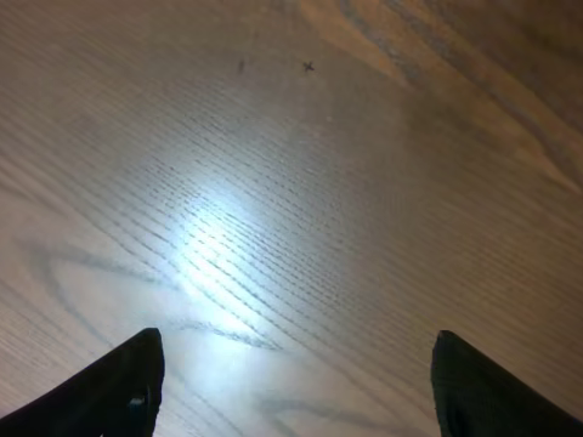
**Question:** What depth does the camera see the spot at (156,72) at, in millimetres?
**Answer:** 230

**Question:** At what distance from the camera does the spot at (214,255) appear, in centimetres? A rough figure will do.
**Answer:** 25

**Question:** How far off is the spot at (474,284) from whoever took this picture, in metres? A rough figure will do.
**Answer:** 0.23

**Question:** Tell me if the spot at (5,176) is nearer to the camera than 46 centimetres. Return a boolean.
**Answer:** True

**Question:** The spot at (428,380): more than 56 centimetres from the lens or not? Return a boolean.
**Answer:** False

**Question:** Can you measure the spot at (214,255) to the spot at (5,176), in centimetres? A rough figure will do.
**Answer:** 15

